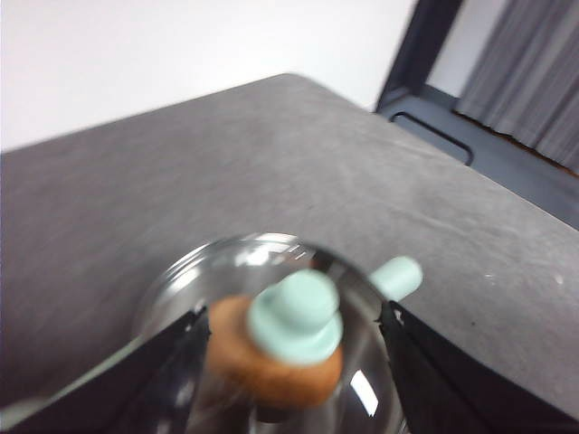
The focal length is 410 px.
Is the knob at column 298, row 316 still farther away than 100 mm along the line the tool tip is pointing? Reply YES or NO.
NO
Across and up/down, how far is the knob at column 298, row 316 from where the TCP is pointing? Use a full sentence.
Along its own axes, the gripper should go toward the knob at column 298, row 316 by 0 mm left and 44 mm down.
